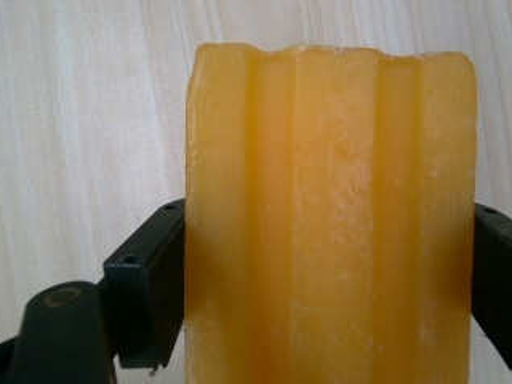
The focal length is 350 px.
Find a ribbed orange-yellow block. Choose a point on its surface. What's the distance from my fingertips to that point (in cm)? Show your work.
Where the fingertips would meet: at (316, 212), depth ≈ 11.2 cm
Ribbed orange-yellow block: at (330, 135), depth ≈ 7.7 cm
Ahead = object depth − fingertip depth = 7.7 − 11.2 = -3.5 cm
Right of the fingertips ≈ 0.0 cm
Down from the fingertips ≈ -1.9 cm
Distance = √(ahead² + right² + down²) = √((-3.5)² + 0.0² + (-1.9)²) = 4.0 cm
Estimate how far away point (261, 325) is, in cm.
7.9
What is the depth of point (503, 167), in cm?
17.4
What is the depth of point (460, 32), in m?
0.174
